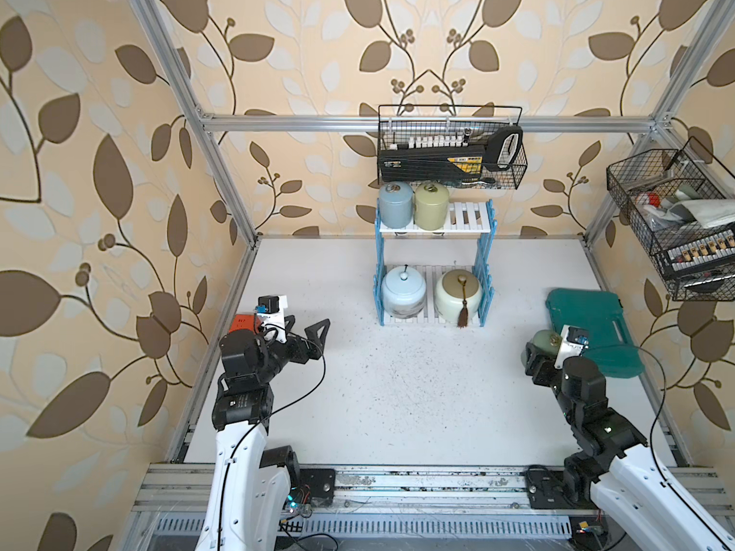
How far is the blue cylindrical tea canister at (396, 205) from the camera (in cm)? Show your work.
True span ≈ 12.0 cm
Endpoints: (396, 181), (396, 229)
Span in the image = 229 - 181 = 48 px
Focal length ≈ 360 px
Distance = focal length × true span / span in the image = 360 × 12.0 / 48 = 90.0 cm
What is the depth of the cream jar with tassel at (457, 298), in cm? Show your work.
True span ≈ 16.2 cm
Endpoints: (457, 268), (457, 327)
Span in the image = 327 - 268 = 59 px
Distance = focal length × true span / span in the image = 360 × 16.2 / 59 = 98.8 cm
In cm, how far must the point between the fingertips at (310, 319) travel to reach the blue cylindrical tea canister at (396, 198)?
33.3
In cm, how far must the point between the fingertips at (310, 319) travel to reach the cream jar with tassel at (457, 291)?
38.5
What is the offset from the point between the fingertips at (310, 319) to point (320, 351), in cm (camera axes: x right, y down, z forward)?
3.7, 5.2, -7.7
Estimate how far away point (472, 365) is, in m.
0.933
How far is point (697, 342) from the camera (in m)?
0.840
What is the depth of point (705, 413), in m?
0.805
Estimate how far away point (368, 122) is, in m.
0.921
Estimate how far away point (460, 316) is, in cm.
95.2
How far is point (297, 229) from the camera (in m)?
1.252
